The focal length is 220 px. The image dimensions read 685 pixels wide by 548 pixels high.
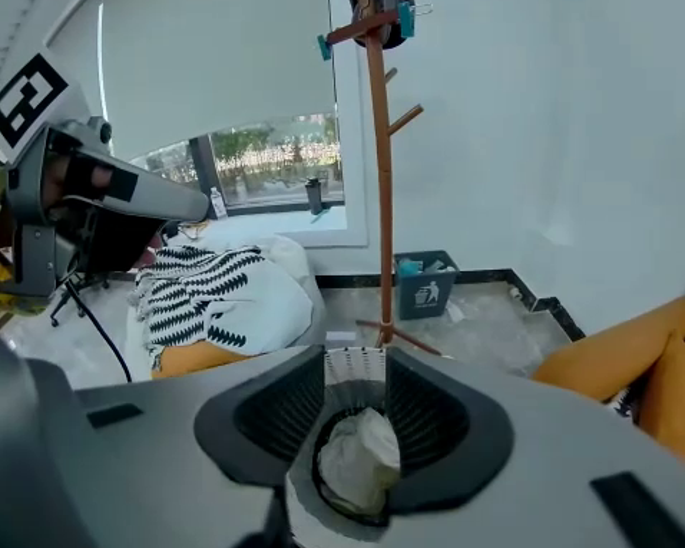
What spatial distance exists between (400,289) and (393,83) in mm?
842

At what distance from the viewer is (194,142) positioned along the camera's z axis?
3.477 ft

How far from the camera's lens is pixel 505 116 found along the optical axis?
62.8 centimetres

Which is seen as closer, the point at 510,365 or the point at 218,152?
the point at 510,365

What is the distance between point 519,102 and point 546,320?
105.1cm

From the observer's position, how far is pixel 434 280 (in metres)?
0.847

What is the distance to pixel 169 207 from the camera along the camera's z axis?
0.122 meters

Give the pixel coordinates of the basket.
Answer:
(310, 537)

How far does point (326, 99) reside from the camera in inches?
33.26

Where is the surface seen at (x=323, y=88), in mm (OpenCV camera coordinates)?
(-106, -873, 813)

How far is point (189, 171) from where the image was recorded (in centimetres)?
123.1

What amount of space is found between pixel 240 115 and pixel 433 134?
37.94 inches

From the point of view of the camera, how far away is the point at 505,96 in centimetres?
57.9

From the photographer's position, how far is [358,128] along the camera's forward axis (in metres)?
0.756

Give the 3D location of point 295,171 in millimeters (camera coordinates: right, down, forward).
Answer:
(-295, -626, 1236)

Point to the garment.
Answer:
(358, 458)

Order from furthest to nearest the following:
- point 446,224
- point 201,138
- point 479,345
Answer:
point 201,138 → point 446,224 → point 479,345

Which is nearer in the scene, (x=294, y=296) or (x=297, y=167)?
(x=294, y=296)

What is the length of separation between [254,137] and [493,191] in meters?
1.371
